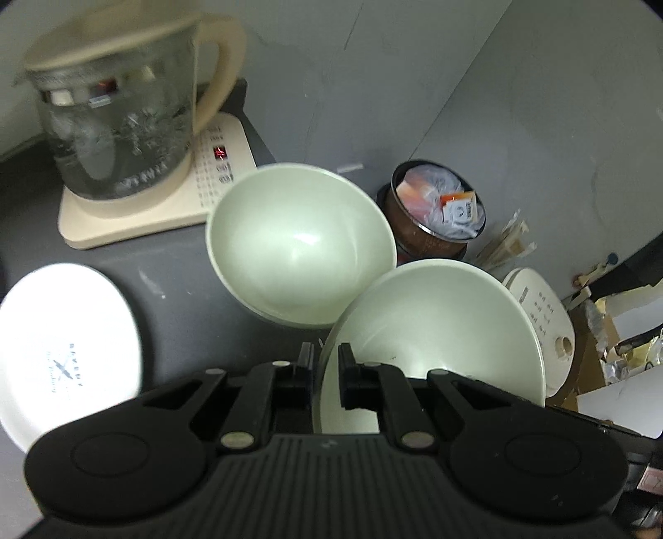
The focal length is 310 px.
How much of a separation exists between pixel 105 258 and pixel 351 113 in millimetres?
507

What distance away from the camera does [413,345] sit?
0.21 m

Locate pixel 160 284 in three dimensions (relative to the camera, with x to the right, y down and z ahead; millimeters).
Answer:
(-151, 9, 251)

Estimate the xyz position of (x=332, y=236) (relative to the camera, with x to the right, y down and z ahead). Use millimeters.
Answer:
(5, -36, 291)

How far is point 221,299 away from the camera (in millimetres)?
263

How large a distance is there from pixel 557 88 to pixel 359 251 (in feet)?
1.95

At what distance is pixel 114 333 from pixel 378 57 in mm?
555

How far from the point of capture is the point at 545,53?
39.5 centimetres

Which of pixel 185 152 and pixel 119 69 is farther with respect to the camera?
pixel 185 152

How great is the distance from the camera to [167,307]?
24.3 cm

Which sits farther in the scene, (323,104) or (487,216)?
(487,216)

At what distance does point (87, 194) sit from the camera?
0.663 feet

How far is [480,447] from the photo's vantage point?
0.05m

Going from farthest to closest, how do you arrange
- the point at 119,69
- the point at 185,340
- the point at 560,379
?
the point at 560,379, the point at 185,340, the point at 119,69

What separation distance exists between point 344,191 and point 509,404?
23.5 cm

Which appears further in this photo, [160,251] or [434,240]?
[434,240]

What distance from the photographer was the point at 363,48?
1.340 feet

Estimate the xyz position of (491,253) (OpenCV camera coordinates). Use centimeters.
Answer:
(35.7, -4.6, 60.5)

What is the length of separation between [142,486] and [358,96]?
61.4 cm

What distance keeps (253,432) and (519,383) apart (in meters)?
0.17

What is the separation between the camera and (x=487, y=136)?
0.61 meters

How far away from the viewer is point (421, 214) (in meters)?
0.58

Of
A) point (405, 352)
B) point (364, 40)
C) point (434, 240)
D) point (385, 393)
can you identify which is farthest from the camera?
point (434, 240)
